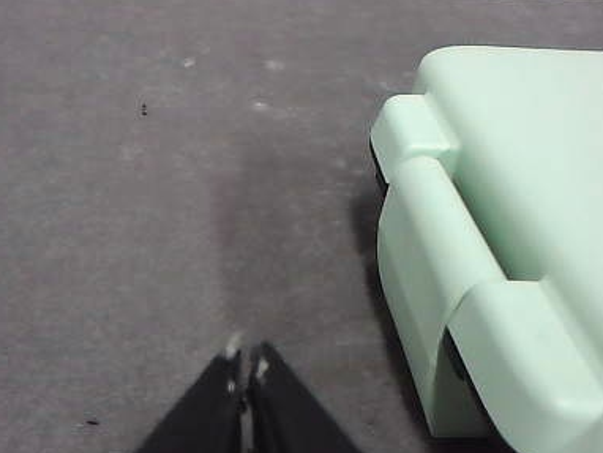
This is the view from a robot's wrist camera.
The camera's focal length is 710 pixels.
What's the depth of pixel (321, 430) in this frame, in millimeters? about 91 mm
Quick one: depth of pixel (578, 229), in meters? about 0.224 m
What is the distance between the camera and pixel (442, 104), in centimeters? about 30.2 cm
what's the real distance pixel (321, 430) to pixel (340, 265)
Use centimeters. about 24.7 cm
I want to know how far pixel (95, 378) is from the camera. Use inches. about 10.4 in
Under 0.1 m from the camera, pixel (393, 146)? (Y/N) N
